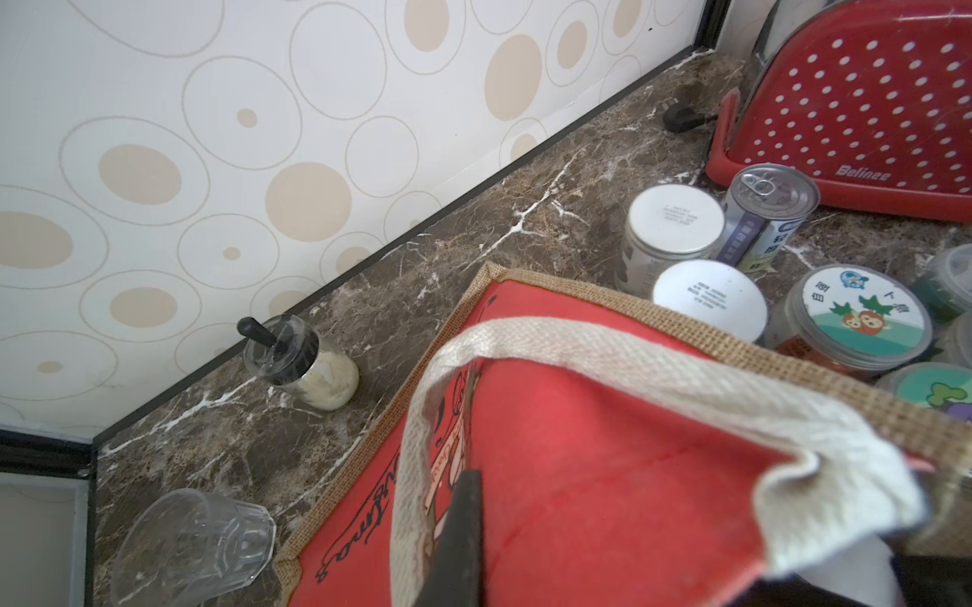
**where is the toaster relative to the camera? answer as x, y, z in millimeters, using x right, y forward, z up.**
(358, 332, 182)

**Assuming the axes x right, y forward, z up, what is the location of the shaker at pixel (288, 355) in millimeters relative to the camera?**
(-180, 317, -46)

